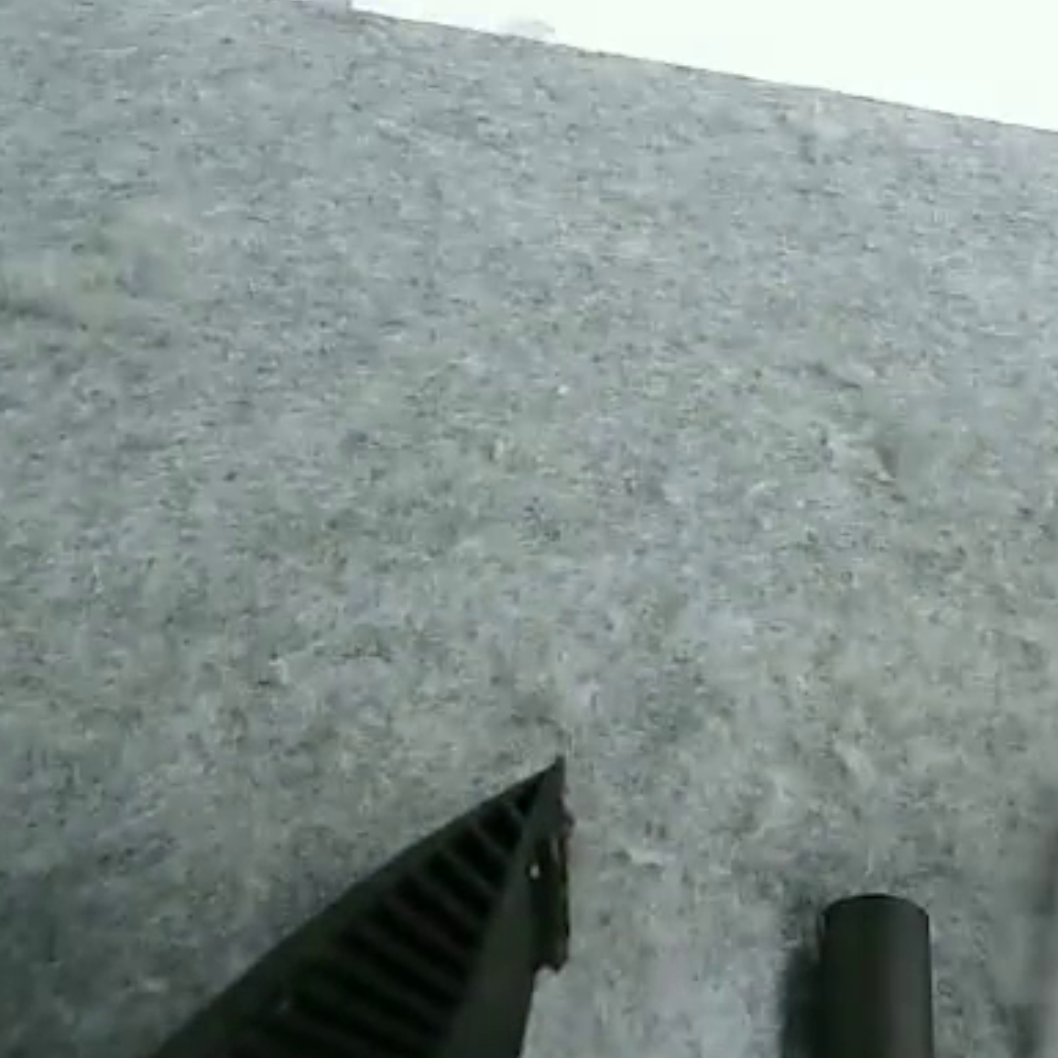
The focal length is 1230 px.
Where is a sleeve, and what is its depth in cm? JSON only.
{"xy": [878, 1009], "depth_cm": 19.0}
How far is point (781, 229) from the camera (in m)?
0.354
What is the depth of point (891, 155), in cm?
39.6
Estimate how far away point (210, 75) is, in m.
0.343
